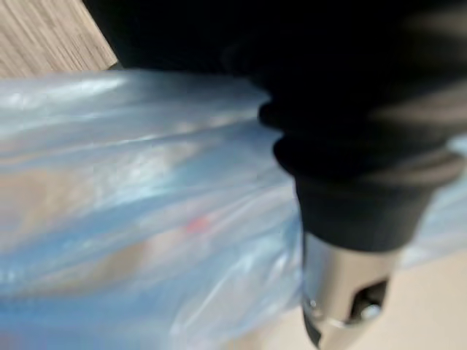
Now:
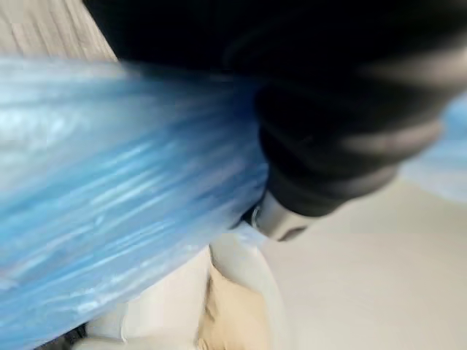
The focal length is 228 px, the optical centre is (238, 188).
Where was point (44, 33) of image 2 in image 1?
out of view
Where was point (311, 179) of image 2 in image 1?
on the gripper
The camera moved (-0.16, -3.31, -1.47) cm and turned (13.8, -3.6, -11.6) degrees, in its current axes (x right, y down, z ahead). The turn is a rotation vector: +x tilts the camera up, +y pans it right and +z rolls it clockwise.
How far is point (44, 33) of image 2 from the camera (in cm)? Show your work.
Match in image 1: out of view, so can't triangulate
Estimated depth: about 78.2 cm
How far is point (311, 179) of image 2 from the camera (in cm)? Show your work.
Match in image 1: it moves with the camera, so can't triangulate
Estimated depth: about 6.8 cm
